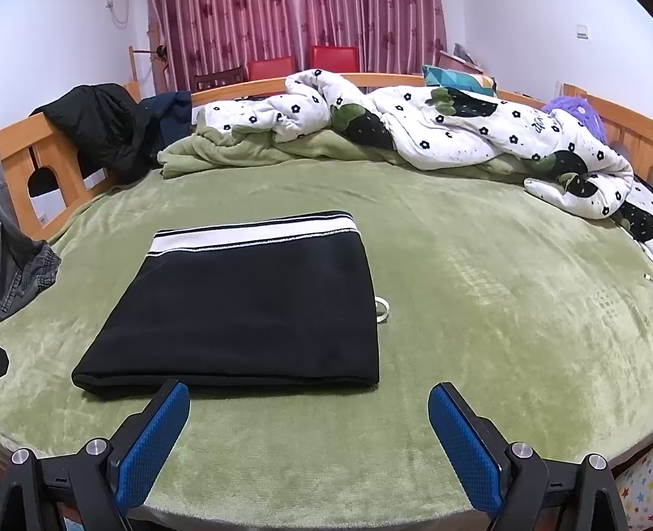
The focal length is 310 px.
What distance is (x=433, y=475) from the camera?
0.658 ft

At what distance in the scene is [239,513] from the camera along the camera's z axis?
181 millimetres

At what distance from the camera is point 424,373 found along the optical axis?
286 mm

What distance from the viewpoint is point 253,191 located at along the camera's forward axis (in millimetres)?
703

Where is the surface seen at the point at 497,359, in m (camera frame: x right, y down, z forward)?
(0.191, 0.098, 0.290)

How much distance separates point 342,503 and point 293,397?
4.43 inches

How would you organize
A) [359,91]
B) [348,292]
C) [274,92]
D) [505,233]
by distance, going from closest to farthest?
[348,292] → [505,233] → [359,91] → [274,92]

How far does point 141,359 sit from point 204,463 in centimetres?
12.2

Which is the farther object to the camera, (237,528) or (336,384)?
(336,384)

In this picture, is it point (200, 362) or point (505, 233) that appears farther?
point (505, 233)

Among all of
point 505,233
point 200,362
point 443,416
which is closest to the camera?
point 443,416

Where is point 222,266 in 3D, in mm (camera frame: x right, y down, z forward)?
(-134, -1, 381)

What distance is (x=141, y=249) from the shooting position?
20.68 inches

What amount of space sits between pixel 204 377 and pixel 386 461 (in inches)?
7.11

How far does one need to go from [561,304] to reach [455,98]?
693mm

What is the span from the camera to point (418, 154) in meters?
0.750

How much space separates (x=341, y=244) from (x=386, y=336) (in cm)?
12.5

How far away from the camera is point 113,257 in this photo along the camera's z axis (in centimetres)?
51.6

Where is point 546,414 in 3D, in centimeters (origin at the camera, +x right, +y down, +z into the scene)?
(22.9, 14.3, 22.6)

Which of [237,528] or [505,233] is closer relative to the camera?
[237,528]

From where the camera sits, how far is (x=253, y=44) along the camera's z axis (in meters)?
1.921

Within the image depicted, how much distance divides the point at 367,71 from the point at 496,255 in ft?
7.505

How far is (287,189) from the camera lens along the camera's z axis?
69.9cm
